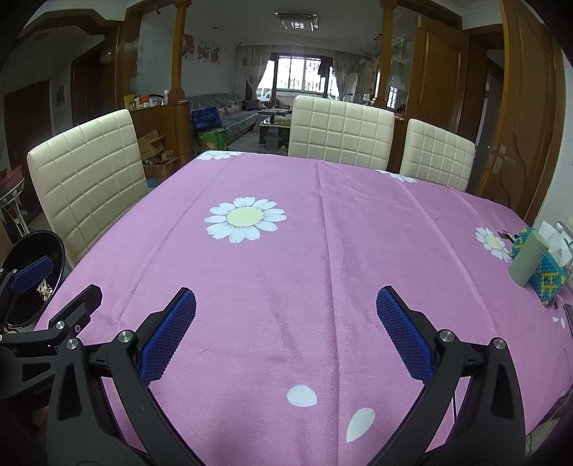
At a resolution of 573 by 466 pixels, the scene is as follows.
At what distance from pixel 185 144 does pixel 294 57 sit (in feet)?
14.316

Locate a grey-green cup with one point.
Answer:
[528, 262]

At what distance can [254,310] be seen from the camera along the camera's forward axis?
9.13 inches

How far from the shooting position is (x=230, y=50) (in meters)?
3.952

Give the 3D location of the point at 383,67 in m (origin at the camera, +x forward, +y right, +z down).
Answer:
(1.469, 0.894, -1.483)

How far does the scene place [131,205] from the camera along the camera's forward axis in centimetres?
60.3

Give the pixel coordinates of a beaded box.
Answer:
(548,276)

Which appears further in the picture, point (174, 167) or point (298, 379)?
point (174, 167)

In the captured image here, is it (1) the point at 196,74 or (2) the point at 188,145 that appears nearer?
(2) the point at 188,145

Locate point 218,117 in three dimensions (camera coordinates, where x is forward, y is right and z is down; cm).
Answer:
(257.6, -88.9, -149.5)

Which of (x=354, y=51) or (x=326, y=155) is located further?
(x=354, y=51)

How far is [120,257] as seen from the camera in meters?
0.268

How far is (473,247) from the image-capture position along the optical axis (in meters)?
0.359

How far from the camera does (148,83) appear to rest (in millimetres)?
1891

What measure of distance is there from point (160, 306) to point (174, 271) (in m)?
0.058

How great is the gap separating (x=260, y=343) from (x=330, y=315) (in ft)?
0.276

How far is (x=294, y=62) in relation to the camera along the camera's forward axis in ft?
14.689

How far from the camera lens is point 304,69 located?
14.944 ft

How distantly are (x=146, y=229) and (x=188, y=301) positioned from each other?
0.298 meters
